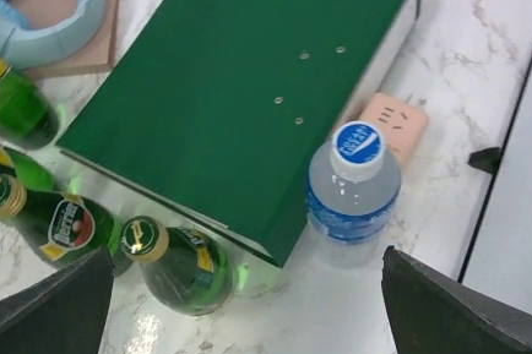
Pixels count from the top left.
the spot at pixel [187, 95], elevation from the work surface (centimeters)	3.9
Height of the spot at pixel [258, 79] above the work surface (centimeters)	5.6
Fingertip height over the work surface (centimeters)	31.1
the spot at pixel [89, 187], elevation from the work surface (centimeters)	0.0
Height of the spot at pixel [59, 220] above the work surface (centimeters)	13.3
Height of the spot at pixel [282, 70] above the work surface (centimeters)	6.1
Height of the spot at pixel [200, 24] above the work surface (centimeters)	2.8
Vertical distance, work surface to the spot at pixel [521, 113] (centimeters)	2.5
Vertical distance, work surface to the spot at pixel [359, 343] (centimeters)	0.0
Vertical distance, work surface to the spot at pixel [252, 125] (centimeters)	6.1
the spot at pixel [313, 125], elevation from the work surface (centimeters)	7.5
